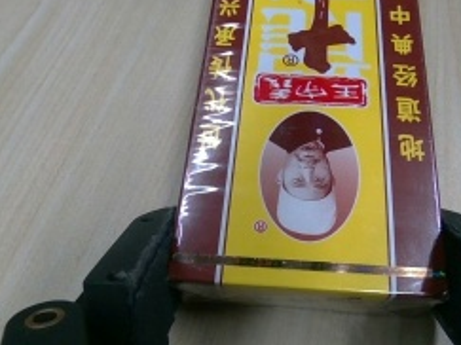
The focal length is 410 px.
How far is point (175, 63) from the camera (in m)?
0.140
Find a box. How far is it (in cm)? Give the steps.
Location: (308, 215)
Endpoints: (190, 145), (433, 145)
Apparent span = 433 - 190 = 243 px
Real span ≈ 5.0 cm
Depth = focal length * real span / apparent span = 410 * 5.0 / 243 = 8.4 cm
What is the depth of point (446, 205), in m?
0.118
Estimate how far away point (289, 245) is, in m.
0.078
